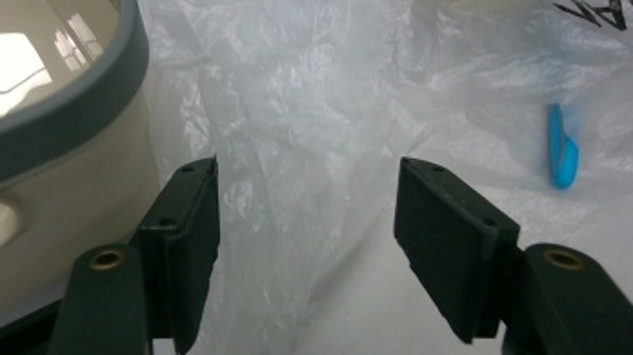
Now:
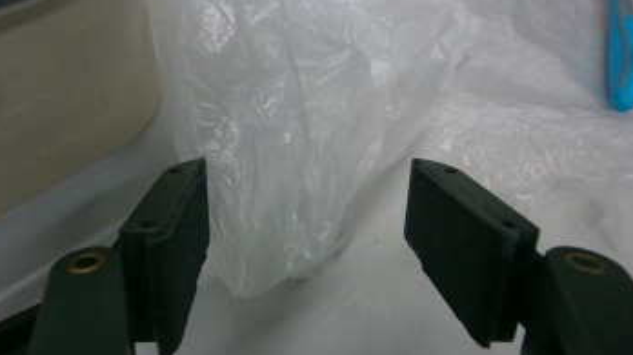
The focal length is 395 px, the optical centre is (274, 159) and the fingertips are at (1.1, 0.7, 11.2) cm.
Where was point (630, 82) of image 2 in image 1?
[566, 161]
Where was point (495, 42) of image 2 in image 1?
[450, 129]
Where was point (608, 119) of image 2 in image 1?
[547, 198]
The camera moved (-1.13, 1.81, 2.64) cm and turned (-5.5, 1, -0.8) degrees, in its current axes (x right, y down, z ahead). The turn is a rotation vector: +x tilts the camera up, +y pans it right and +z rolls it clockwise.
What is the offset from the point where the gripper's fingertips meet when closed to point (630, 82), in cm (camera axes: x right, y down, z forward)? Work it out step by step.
Same point in image 1: (566, 161)
Lens distortion: small
With the camera's turn undone = (566, 161) rotated by (5.5, -1, 0.8) degrees = (557, 127)
Parallax in x = 557 - 630 = -73 px
Pixels from centre = 557 - 274 = 283 px
Depth = (focal length × move right - pixels from centre × move ahead) / parallax = (395 × (-1.13) - 283 × 2.64) / (-73) = (-446.35 - 747.12) / (-73) = -1193.47 / (-73) = 16.3 cm
Right of the camera ≈ 14.9 cm
Down from the camera ≈ -3.2 cm
Offset = (right, down, depth) - fingertips = (14.9, -3.2, 16.3) - (1.1, 0.7, 11.2) = (13.8, -3.9, 5.1) cm
Between the fingers? no
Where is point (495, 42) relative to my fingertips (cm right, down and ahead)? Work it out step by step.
Same point in image 1: (450, 129)
Lens distortion: small
With the camera's turn undone = (450, 129) rotated by (5.5, -1, 0.8) degrees = (444, 93)
Parallax in x = 444 - 495 = -51 px
Pixels from centre = 444 - 274 = 170 px
Depth = (focal length × move right - pixels from centre × move ahead) / parallax = (395 × (-1.13) - 170 × 2.64) / (-51) = (-446.35 - 448.8) / (-51) = -895.15 / (-51) = 17.6 cm
Right of the camera = (x - centre x) × depth / focal length = (495 - 274) × 17.6 / 395 = 9.8 cm
Down from the camera = (y - centre y) × depth / focal length = (42 - 159) × 17.6 / 395 = -5.2 cm
Offset = (right, down, depth) - fingertips = (9.8, -5.2, 17.6) - (1.1, 0.7, 11.2) = (8.7, -5.9, 6.4) cm
Between the fingers? no
